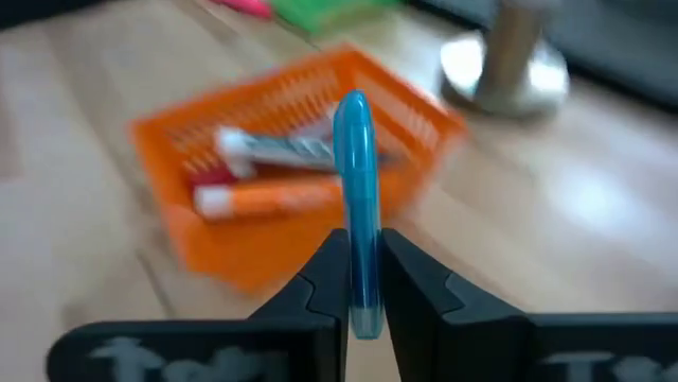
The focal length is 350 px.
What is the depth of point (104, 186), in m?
0.238
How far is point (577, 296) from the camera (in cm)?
18.2
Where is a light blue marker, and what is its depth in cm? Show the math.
Pixel: (355, 202)
Edges: (349, 93), (372, 338)
Apparent span = sqrt((372 - 349)^2 + (338 - 93)^2) = 246 px
Real span ≈ 8.5 cm
Depth = focal length * real span / apparent span = 350 * 8.5 / 246 = 12.1 cm
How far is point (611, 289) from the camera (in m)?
0.184
